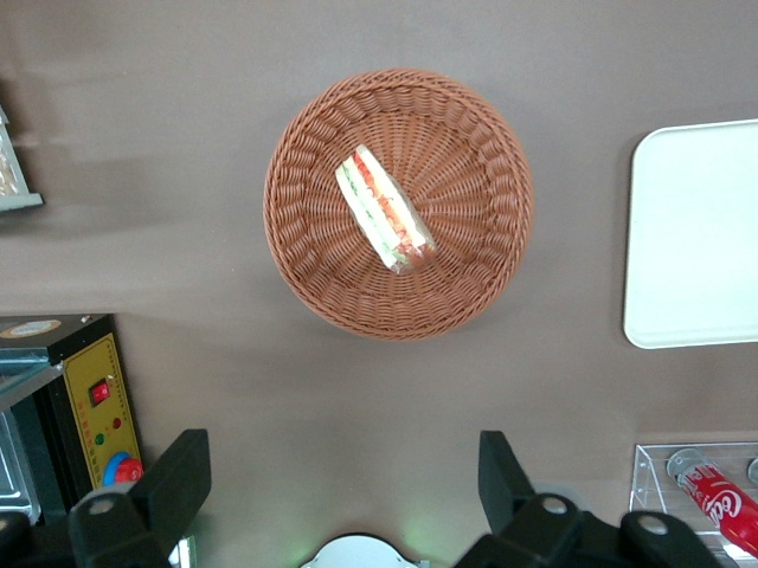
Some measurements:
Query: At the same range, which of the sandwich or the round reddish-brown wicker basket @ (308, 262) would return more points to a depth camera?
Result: the round reddish-brown wicker basket
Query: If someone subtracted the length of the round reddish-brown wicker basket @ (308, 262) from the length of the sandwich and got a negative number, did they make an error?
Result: no
